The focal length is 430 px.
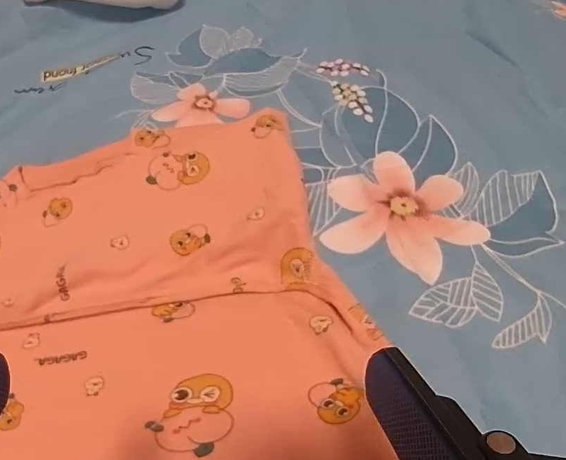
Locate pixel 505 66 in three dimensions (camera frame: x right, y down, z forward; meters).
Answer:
(0.241, -0.165, 0.387)

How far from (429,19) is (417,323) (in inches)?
14.76

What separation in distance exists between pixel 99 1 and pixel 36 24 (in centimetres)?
10.4

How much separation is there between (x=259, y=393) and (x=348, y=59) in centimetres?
31.8

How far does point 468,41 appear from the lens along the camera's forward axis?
0.418 meters

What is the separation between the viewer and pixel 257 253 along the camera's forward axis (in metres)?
0.259

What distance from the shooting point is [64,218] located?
0.291 m

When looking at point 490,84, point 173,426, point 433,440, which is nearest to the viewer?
point 433,440

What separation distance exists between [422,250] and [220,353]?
136mm

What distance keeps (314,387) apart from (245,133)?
0.642 ft

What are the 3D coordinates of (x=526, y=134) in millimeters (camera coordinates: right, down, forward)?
(213, -78, 323)

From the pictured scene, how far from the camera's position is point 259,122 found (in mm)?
326

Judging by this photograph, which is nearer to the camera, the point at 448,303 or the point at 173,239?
the point at 448,303

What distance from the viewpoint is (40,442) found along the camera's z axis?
0.188 meters

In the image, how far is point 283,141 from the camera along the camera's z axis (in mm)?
309

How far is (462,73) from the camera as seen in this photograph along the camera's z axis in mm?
381

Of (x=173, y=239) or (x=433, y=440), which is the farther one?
(x=173, y=239)

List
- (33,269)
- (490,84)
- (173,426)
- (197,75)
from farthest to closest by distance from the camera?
(197,75)
(490,84)
(33,269)
(173,426)

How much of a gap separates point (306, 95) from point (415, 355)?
239 millimetres

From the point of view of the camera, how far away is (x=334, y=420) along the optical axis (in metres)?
0.197

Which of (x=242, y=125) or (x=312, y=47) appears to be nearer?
(x=242, y=125)

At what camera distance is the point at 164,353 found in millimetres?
224

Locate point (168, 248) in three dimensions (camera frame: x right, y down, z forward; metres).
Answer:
(-0.072, 0.012, 0.268)
